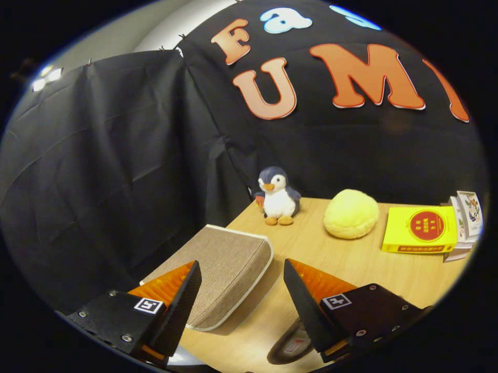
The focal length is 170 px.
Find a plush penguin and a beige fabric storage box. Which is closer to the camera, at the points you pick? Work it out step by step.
Plush penguin: pixel (278, 197), depth ≈ 58.9 cm
Beige fabric storage box: pixel (221, 272), depth ≈ 28.4 cm
Compare the depths: 28.4 < 58.9
Closer to the camera: beige fabric storage box
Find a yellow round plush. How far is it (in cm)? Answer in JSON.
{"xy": [351, 213], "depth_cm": 38.5}
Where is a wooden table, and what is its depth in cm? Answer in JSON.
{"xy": [371, 269], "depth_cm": 29.0}
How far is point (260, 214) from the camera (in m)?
0.70
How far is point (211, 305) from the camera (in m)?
0.22
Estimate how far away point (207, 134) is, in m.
0.95
